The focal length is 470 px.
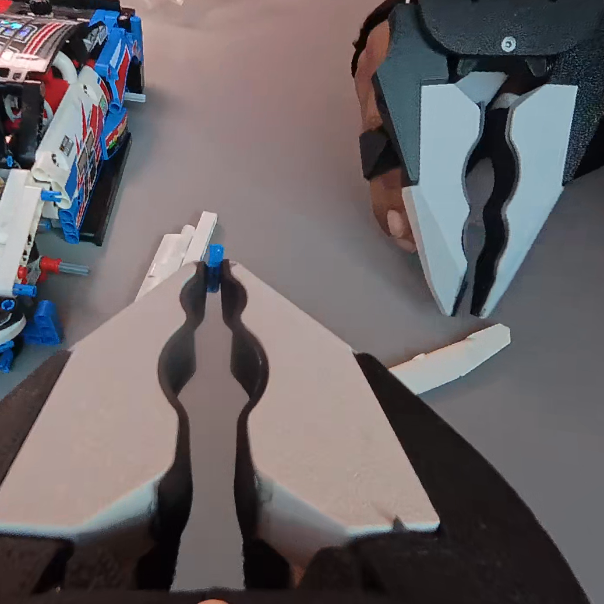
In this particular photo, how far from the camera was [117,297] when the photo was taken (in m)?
0.219

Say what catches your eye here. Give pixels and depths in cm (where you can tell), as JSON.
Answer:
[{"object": "small blue pin", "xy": [214, 262]}, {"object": "white beam assembly", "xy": [182, 242], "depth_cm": 24.1}]

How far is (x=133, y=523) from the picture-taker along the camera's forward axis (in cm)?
6.3

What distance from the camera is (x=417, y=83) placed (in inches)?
8.31

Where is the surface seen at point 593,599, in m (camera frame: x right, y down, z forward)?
(0.099, 0.105, 0.185)

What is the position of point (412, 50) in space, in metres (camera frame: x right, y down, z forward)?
(0.043, -0.104, 0.209)

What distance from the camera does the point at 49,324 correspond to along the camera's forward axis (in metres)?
0.181

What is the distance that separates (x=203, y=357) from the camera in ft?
0.686

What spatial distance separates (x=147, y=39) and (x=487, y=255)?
12.99 inches

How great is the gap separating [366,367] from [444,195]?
0.146 m

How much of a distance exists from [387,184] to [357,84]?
0.062 meters

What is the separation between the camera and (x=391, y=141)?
0.756ft

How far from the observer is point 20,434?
0.070 m

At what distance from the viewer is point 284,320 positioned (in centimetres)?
10.6
